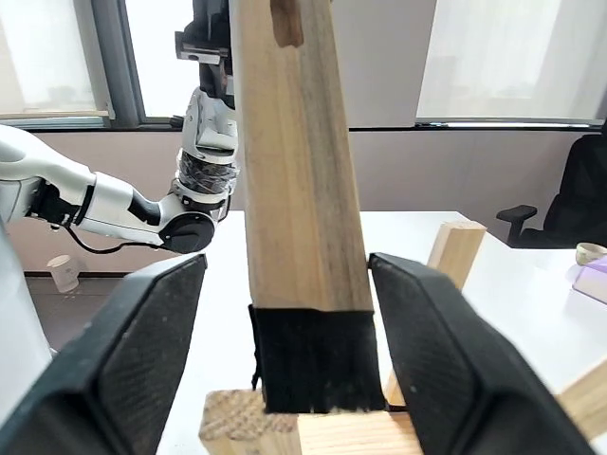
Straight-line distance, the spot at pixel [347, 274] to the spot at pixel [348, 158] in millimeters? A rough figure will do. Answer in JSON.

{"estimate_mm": 40}

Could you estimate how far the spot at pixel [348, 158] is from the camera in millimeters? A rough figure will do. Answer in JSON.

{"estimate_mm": 100}

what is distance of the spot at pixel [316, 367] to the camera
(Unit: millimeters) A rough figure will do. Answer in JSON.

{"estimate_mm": 93}

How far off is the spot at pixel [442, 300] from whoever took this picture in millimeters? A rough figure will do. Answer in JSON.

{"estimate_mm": 64}

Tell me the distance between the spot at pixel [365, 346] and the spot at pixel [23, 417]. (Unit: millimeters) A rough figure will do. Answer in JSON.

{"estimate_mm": 82}

